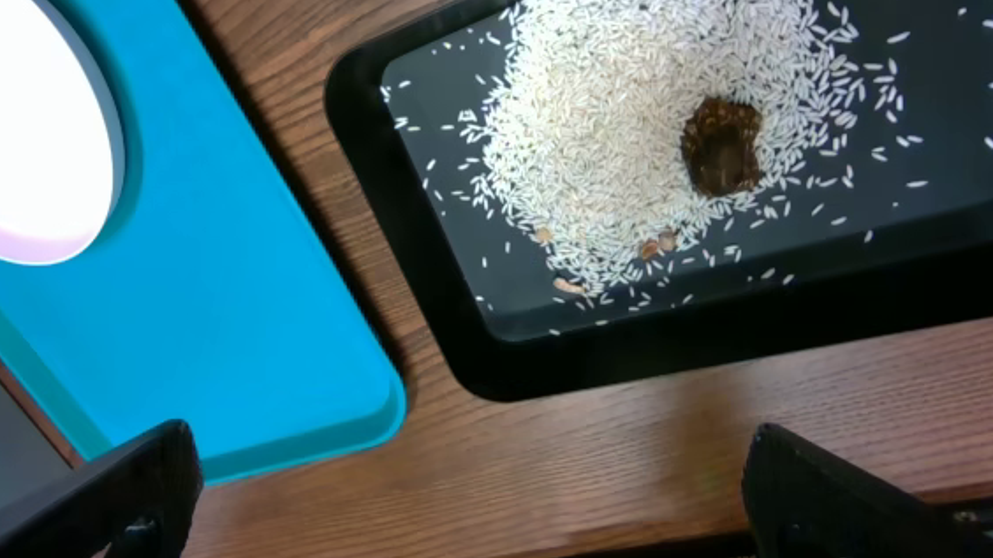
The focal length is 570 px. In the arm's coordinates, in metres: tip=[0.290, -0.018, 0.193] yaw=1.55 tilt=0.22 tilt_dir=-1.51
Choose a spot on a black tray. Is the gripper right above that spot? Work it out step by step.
Black tray: pixel (914, 289)
Going straight down, the gripper lands at: (562, 141)
Gap right in the picture ≈ 0.161 m
Gap up in the picture ≈ -0.054 m
Picture right, in the arm's axes = (cos(yaw), sin(yaw)) = (cos(1.55), sin(1.55)) = (0.021, 1.000)
Picture up, in the arm's axes = (-sin(yaw), cos(yaw)) = (-1.000, 0.021)
Move = gap right × picture right + gap up × picture up = 0.161 × (0.021, 1.000) + (-0.054) × (-1.000, 0.021) = (0.057, 0.160) m
New position = tip + move = (0.290, -0.018) + (0.057, 0.160) = (0.347, 0.142) m
Length of the move = √(0.057² + 0.160²) = 0.170 m
Lined up (within 0.02 m)? 0.170 ≥ 0.02, so no
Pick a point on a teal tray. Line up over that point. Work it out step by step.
Teal tray: pixel (194, 324)
Going straight down, the gripper lands at: (562, 141)
Gap right in the picture ≈ -0.234 m
Gap up in the picture ≈ -0.140 m
Picture right, in the arm's axes = (cos(yaw), sin(yaw)) = (cos(1.55), sin(1.55)) = (0.021, 1.000)
Picture up, in the arm's axes = (-sin(yaw), cos(yaw)) = (-1.000, 0.021)
Move = gap right × picture right + gap up × picture up = -0.234 × (0.021, 1.000) + (-0.140) × (-1.000, 0.021) = (0.135, -0.237) m
New position = tip + move = (0.290, -0.018) + (0.135, -0.237) = (0.425, -0.255) m
Length of the move = √(0.135² + (-0.237)²) = 0.273 m
Lined up before moving (within 0.02 m)? 0.273 ≥ 0.02, so no
